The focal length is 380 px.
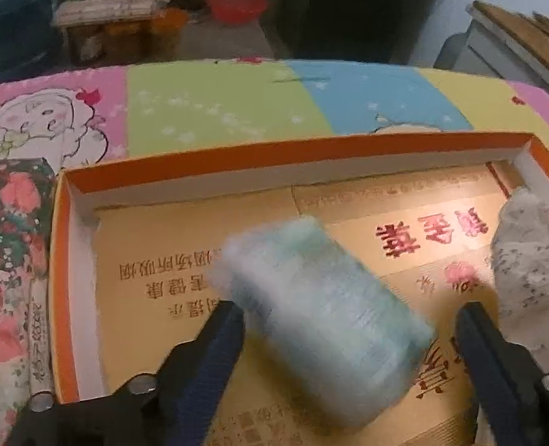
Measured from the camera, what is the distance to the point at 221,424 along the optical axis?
125 millimetres

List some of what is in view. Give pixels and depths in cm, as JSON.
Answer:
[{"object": "green tissue pack", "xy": [321, 317], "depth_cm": 12.3}, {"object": "orange-rimmed cardboard tray", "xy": [299, 163], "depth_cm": 18.7}]

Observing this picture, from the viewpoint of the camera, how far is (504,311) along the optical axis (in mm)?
133

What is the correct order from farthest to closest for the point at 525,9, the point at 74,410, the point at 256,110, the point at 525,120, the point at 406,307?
the point at 525,9
the point at 525,120
the point at 256,110
the point at 406,307
the point at 74,410

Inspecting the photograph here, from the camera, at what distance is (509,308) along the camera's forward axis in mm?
131

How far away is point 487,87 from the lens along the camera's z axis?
1.100 ft

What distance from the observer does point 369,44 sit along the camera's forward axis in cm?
183.7

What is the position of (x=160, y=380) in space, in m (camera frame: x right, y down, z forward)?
(-0.029, 0.037, 0.082)

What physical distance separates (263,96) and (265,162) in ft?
0.320

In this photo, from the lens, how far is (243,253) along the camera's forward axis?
0.466 ft

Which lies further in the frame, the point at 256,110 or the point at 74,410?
the point at 256,110

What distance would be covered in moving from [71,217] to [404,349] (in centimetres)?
14.3

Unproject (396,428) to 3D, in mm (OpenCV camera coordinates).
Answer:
(44, 82, 128)

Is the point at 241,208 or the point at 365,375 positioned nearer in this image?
the point at 365,375

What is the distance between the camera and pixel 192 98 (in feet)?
0.804

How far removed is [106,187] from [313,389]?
0.120 m

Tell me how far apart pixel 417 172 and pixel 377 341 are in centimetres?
13.2

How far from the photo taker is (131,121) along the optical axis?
0.730ft
